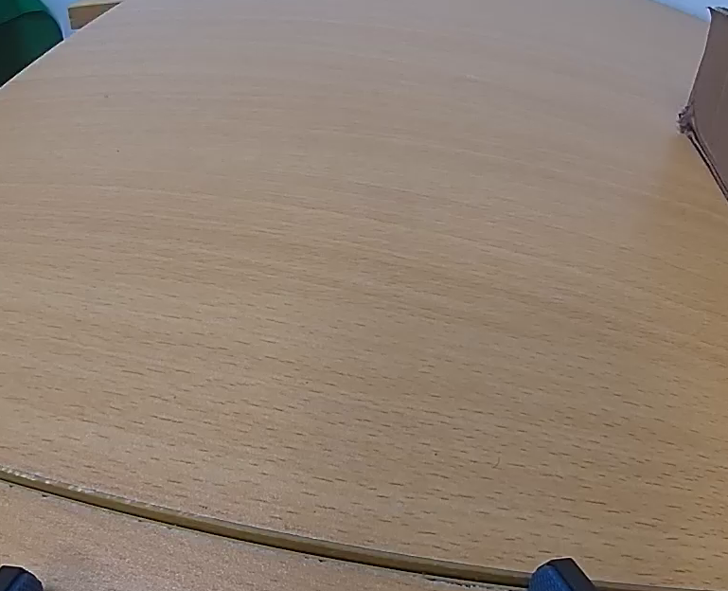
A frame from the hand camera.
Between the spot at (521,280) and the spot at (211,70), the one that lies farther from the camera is the spot at (211,70).
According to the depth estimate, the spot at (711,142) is 10.4 inches from the camera.
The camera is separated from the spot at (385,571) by 4.4 inches.
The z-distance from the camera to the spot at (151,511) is 4.6 inches.
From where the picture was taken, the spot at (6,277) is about 6.5 inches away.
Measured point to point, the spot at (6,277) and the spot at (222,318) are 3.1 inches apart.
